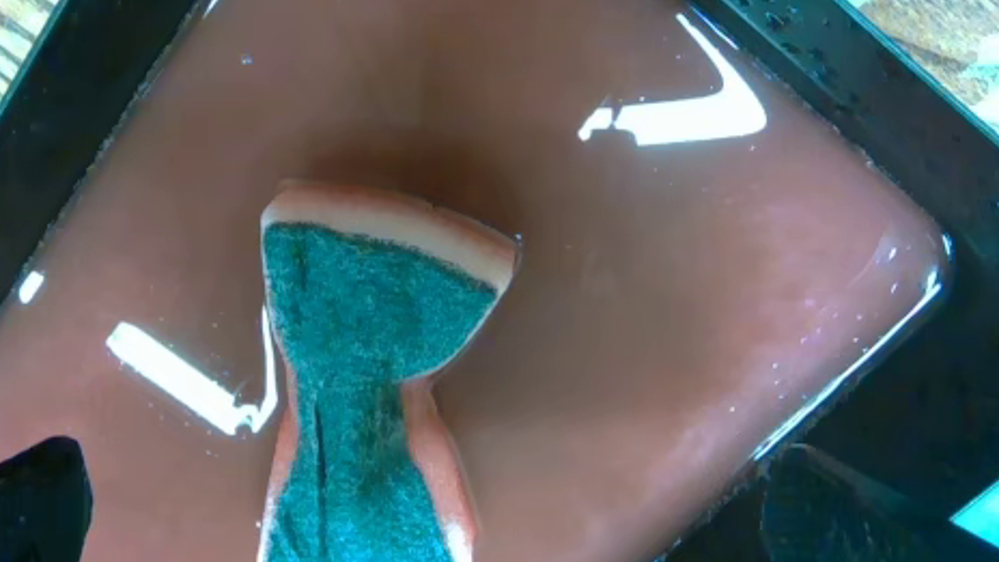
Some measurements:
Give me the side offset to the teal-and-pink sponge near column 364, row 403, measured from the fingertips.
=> 1.3 cm left.
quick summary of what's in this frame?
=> A sponge with a teal scrubbing face lies on a shiny brownish surface with a raised black border, with dark gripper parts at the edges of the view.
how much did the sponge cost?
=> Can't tell the price from a photo.
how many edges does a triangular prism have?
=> 9 edges
